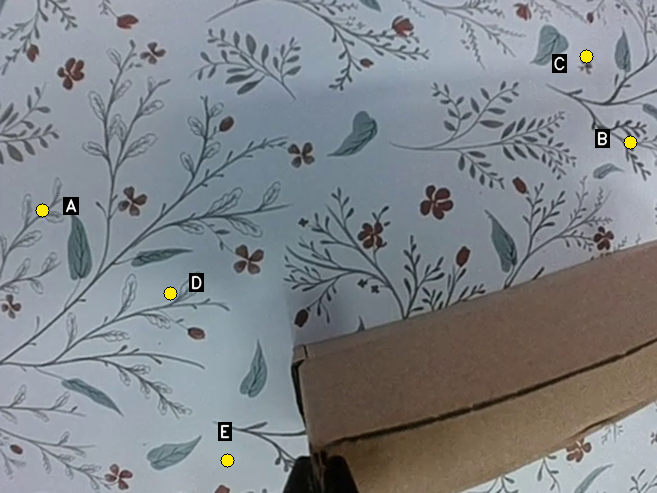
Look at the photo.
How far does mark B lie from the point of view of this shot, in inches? 9.0
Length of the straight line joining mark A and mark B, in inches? 13.0
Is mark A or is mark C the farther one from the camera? mark C
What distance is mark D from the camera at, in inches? 7.9
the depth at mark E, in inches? 8.0
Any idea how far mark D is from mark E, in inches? 3.4
